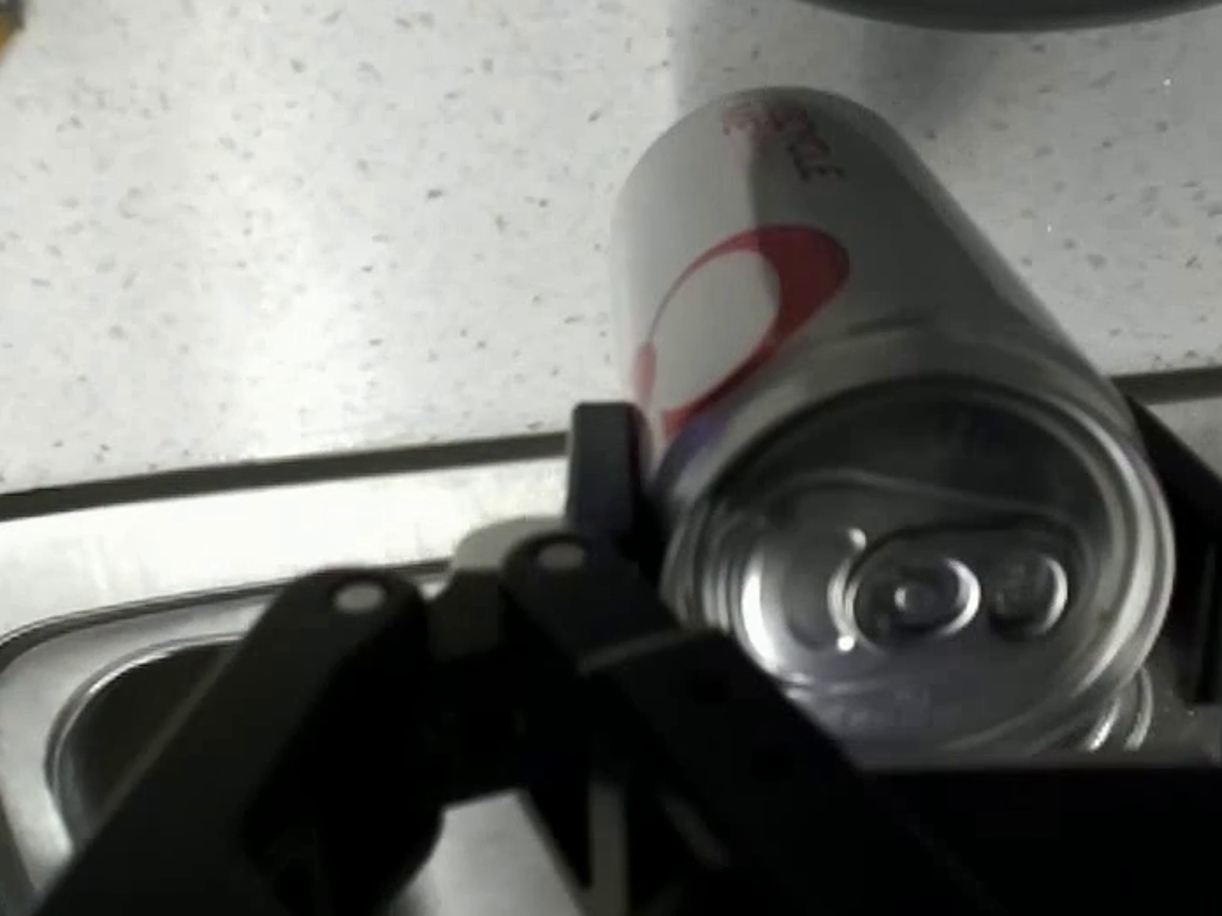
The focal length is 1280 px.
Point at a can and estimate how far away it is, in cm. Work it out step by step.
Position in the image: (902, 489)
Edges: (649, 470), (1113, 387)
Size in the image = √((1113 - 649)² + (470 - 387)²) = 471 px
Real size ≈ 5.0 cm
Distance from the camera = focal length · real size / size in the image = 1280 · 5.0 / 471 = 13.6 cm
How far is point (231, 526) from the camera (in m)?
0.294
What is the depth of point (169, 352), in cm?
27.4
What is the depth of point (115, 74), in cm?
24.7
